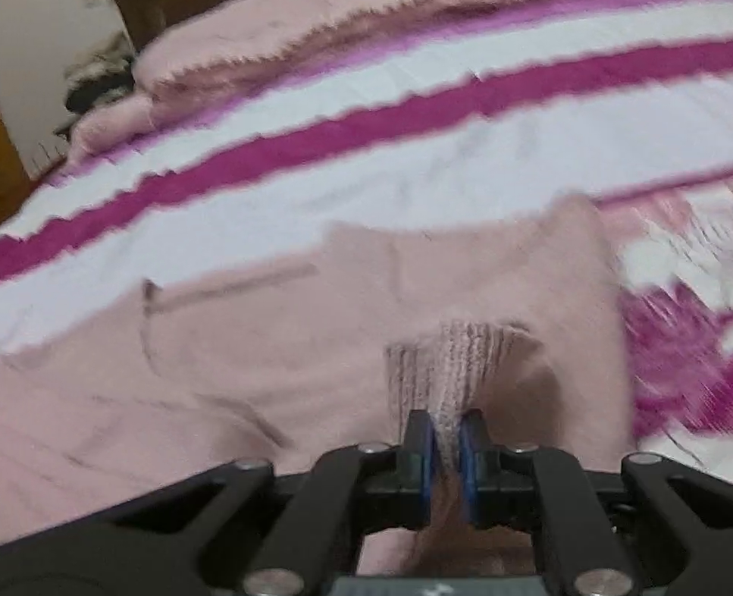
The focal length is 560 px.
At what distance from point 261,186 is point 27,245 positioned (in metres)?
0.46

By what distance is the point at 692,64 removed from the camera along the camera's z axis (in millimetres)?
479

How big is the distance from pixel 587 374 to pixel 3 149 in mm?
2922

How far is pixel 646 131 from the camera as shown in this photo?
37.3 cm

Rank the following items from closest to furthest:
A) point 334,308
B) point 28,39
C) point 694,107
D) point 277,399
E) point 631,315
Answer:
point 631,315 < point 277,399 < point 334,308 < point 694,107 < point 28,39

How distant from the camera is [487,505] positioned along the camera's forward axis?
9.1cm

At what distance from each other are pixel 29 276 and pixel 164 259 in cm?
27.3

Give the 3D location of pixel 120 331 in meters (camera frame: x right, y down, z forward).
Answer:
(-0.175, 0.024, 0.373)

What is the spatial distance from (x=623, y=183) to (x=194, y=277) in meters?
0.31

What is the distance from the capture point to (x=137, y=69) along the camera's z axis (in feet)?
4.91

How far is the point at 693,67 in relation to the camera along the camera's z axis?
466mm

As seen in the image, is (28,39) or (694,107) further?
(28,39)

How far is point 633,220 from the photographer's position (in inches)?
11.24

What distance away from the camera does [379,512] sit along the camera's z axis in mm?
90

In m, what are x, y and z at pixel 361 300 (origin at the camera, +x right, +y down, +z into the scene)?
(-0.003, 0.001, 0.305)

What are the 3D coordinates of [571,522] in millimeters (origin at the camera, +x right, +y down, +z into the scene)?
(27, 31, 68)

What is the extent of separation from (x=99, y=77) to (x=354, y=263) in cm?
210.7

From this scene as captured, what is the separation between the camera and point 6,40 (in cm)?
207.9

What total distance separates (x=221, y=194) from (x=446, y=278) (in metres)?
0.34

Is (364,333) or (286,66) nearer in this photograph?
(364,333)

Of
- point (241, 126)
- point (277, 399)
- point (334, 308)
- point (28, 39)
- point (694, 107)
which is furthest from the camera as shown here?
point (28, 39)

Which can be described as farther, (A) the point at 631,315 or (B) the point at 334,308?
(B) the point at 334,308

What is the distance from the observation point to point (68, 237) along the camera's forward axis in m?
0.66
